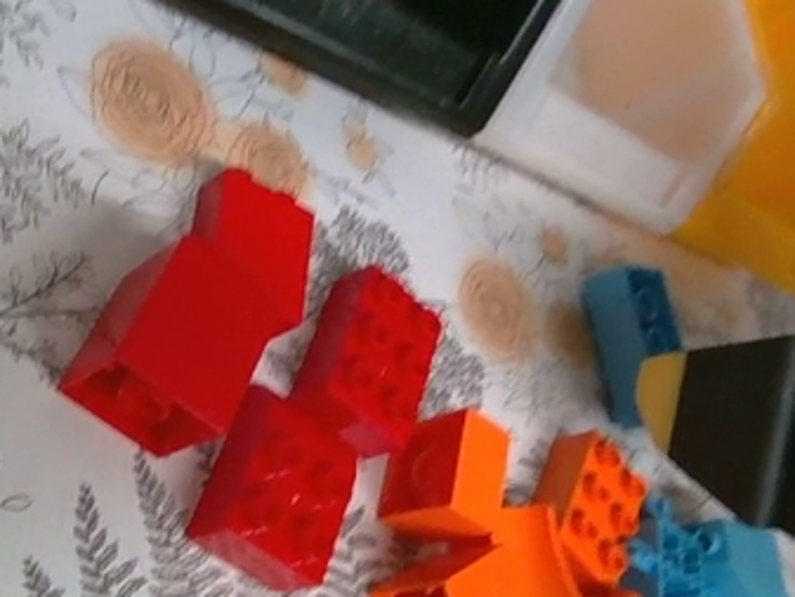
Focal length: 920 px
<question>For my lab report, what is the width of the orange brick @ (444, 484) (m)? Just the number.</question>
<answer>0.034</answer>
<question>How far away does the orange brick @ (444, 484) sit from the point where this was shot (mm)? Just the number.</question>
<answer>257</answer>
